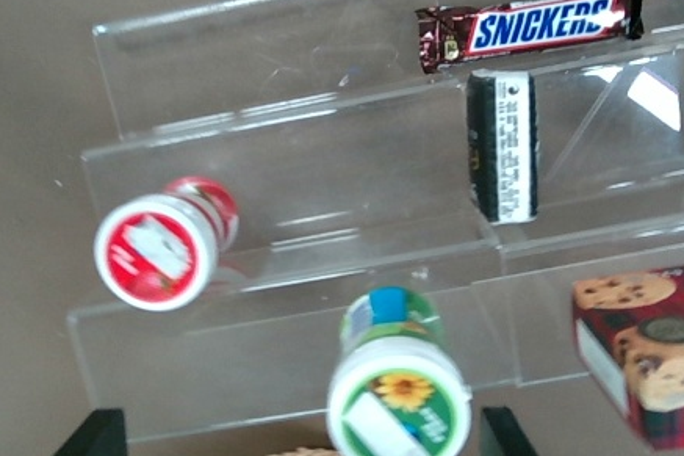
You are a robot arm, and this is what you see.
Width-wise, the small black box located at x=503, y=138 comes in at 1.4 inches.
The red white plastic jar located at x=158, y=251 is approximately 2.1 inches in width.
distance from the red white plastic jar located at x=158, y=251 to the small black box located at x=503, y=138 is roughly 6.9 inches
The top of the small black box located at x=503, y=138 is 5.7 inches above the table.
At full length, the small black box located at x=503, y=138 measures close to 3.0 inches.
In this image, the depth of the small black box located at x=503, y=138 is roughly 11.7 inches.
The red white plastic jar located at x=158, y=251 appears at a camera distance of 11.2 inches.
